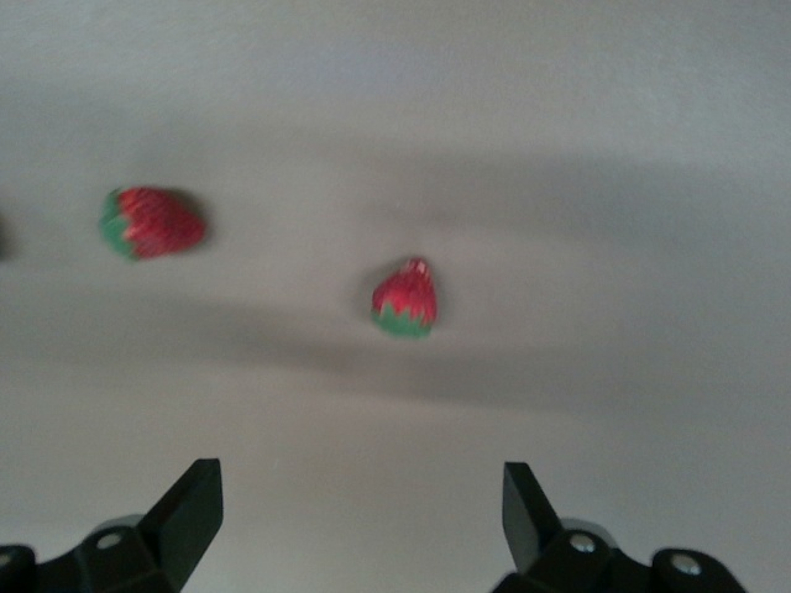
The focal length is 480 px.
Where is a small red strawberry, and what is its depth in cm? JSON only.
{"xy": [146, 222], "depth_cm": 19.2}
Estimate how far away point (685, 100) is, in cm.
20.3
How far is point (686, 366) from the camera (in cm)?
25.2
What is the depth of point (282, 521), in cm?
28.8
